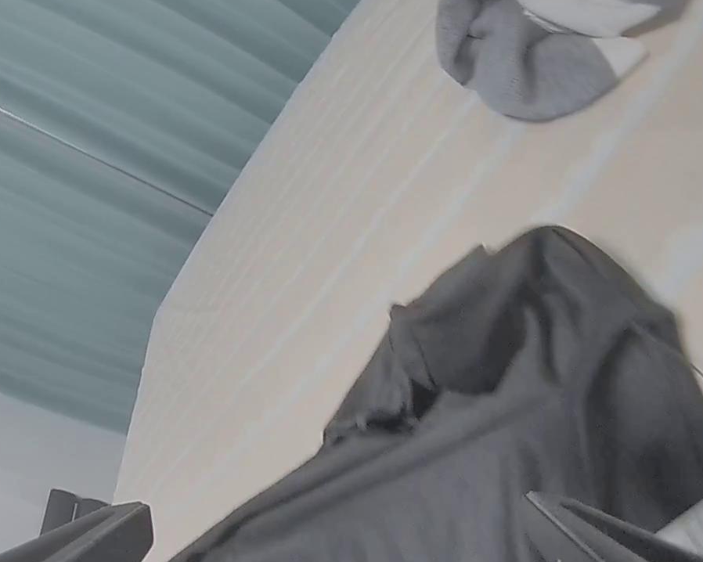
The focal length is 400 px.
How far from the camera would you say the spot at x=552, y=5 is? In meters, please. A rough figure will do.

It's about 0.23m away.

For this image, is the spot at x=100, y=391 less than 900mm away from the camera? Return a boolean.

false

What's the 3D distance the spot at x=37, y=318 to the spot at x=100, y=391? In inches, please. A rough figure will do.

Approximately 24in.

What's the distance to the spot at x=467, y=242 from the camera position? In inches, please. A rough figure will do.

Its depth is about 10in.

